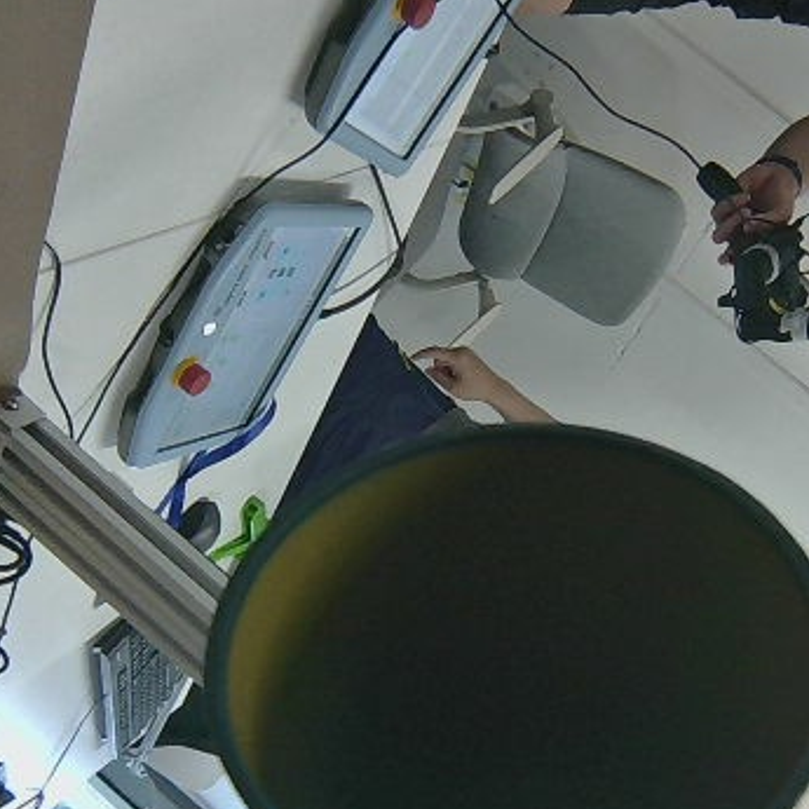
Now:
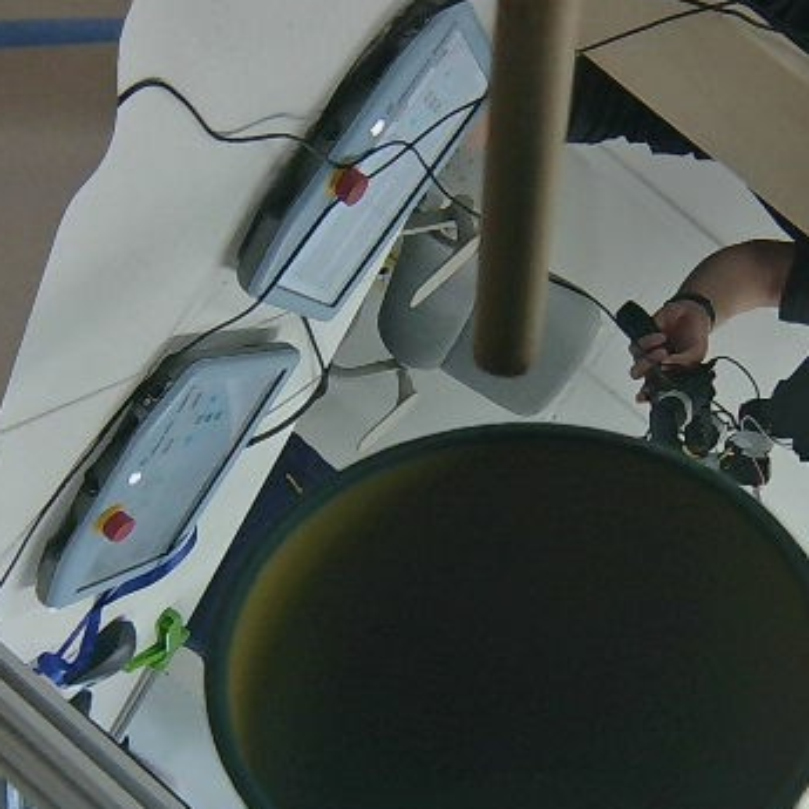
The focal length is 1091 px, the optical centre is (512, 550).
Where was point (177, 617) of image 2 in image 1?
[260, 507]
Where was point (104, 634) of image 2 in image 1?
[188, 514]
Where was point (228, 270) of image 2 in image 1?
[295, 106]
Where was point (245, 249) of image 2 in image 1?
[311, 83]
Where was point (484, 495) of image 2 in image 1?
moved
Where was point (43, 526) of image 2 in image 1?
[120, 380]
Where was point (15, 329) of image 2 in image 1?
[68, 80]
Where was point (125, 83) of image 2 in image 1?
out of view
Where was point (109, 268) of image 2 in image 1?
[173, 84]
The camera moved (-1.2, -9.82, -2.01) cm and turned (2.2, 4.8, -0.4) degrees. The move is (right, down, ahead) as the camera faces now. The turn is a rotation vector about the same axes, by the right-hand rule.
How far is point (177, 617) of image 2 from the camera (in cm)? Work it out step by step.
In image 1: (260, 507)
Lens distortion: small
Without the rotation = (260, 507) rotated by (-2.2, -4.8, 0.4) degrees = (162, 546)
Parallax in y = 546 - 617 = -71 px
Pixels from centre = 546 - 550 = -4 px
Depth = (focal length × move down - pixels from centre × move ahead) / parallax = (1091 × (-9.82) - (-4) × (-2.01)) / (-71) = (-10713.62 - 8.04) / (-71) = -10721.66 / (-71) = 151.0 cm
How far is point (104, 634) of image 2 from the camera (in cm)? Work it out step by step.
In image 1: (188, 514)
Lens distortion: small
Without the rotation = (188, 514) rotated by (-2.2, -4.8, 0.4) degrees = (86, 553)
Parallax in y = 553 - 634 = -81 px
Pixels from centre = 553 - 550 = 3 px
Depth = (focal length × move down - pixels from centre × move ahead) / parallax = (1091 × (-9.82) - 3 × (-2.01)) / (-81) = (-10713.62 - (-6.03)) / (-81) = -10707.59 / (-81) = 132.2 cm
